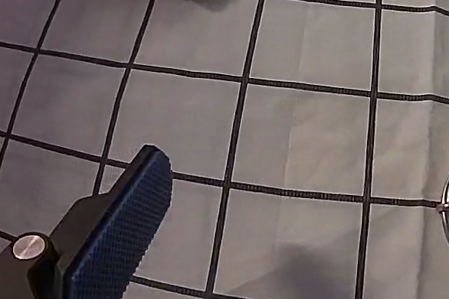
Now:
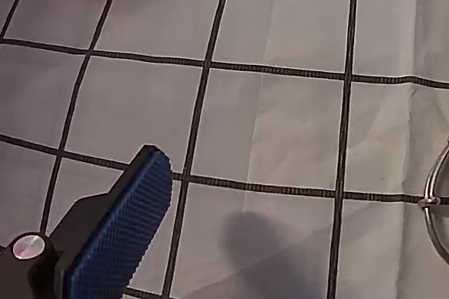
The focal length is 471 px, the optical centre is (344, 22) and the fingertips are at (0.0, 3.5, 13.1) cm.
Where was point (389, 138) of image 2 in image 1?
[411, 150]
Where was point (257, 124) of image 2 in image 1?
[292, 135]
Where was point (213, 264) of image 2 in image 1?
[252, 263]
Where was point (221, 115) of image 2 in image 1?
[258, 127]
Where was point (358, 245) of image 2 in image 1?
[382, 245]
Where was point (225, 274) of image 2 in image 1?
[263, 271]
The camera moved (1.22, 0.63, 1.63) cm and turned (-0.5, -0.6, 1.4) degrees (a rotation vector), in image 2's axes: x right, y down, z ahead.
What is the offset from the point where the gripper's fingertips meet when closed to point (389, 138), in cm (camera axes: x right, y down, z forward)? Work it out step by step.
Same point in image 1: (411, 150)
Lens distortion: too large to triangulate
Estimated depth ~ 14.5 cm
Right of the camera = (x - centre x) * depth / focal length = (389 - 344) * 14.5 / 471 = 1.4 cm
Down from the camera = (y - centre y) * depth / focal length = (138 - 22) * 14.5 / 471 = 3.6 cm
Offset = (right, down, depth) - fingertips = (1.4, 3.6, 14.5) - (0.0, 3.5, 13.1) = (1.4, 0.1, 1.4) cm
Between the fingers? maybe
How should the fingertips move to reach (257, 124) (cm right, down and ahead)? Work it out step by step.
Same point in image 1: (292, 135)
Lens distortion: small
With the camera's turn undone = (292, 135) rotated by (0.5, 0.6, -1.4) degrees = (300, 132)
Disparity in x = 300 - 257 = 43 px
Pixels from centre = 300 - 344 = -44 px
Depth = (focal length * move right - pixels from centre * move ahead) / disparity = (471 * 1.22 - (-44) * 1.63) / 43 = (574.62 - (-71.72)) / 43 = 646.34 / 43 = 15.0 cm
Right of the camera = (x - centre x) * depth / focal length = (257 - 344) * 15.0 / 471 = -2.8 cm
Down from the camera = (y - centre y) * depth / focal length = (124 - 22) * 15.0 / 471 = 3.2 cm
Offset = (right, down, depth) - fingertips = (-2.8, 3.2, 15.0) - (0.0, 3.5, 13.1) = (-2.8, -0.3, 1.9) cm
Between the fingers? no
